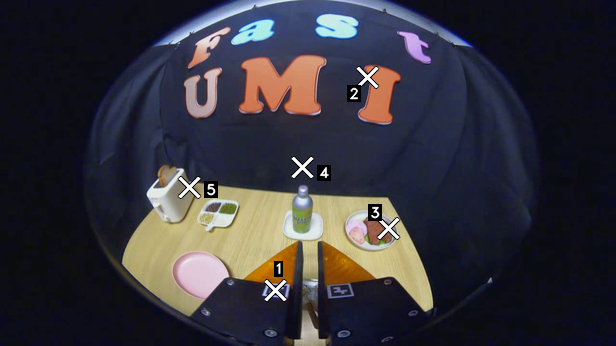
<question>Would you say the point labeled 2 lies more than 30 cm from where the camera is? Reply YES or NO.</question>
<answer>YES.</answer>
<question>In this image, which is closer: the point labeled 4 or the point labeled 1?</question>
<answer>point labeled 1</answer>
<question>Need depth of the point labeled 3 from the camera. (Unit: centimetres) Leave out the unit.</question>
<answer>49.8</answer>
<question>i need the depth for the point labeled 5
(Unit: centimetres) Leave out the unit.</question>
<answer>57.7</answer>
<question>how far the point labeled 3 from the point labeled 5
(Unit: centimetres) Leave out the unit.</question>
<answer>86.5</answer>
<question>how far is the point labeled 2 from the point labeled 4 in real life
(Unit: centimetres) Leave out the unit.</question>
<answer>55.5</answer>
